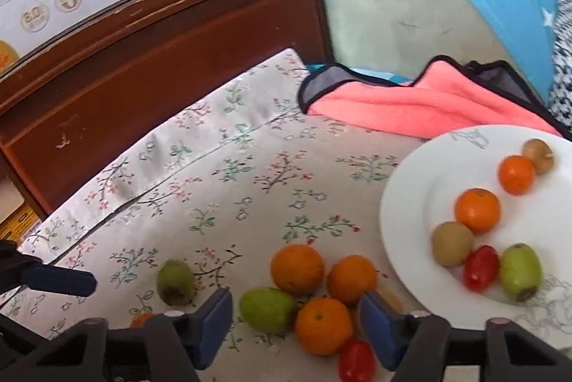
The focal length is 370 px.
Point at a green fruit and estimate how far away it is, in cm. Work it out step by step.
Position in the image: (268, 309)
Edge pixels: (259, 331), (274, 287)
Span in the image = √((274 − 259)² + (331 − 287)²) = 46 px
Physical span ≈ 2.7 cm
Depth = focal length × physical span ÷ span in the image = 370 × 2.7 ÷ 46 = 21.7 cm
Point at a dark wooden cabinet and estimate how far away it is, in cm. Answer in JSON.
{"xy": [162, 41], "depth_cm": 34.8}
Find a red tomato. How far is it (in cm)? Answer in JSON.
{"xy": [356, 364], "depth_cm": 17.6}
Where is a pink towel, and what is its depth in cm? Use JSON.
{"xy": [424, 103], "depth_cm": 32.2}
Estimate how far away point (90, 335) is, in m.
0.07
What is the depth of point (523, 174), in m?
0.23
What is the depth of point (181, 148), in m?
0.38
